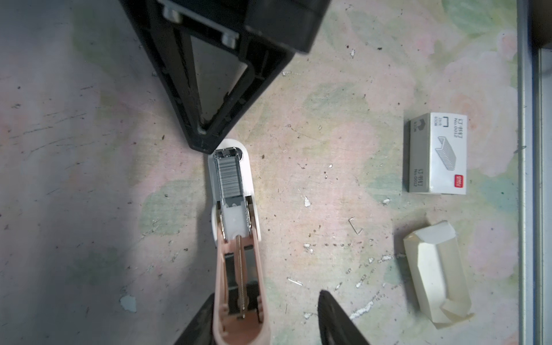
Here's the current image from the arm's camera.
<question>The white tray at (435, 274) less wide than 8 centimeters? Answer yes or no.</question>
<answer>yes</answer>
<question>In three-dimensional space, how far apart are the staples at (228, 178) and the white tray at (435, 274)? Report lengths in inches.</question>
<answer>They're about 6.8 inches apart.</answer>
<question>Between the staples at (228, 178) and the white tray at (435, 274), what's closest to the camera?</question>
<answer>the staples</answer>
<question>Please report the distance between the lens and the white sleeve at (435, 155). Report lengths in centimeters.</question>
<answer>13.7 centimeters or so.</answer>
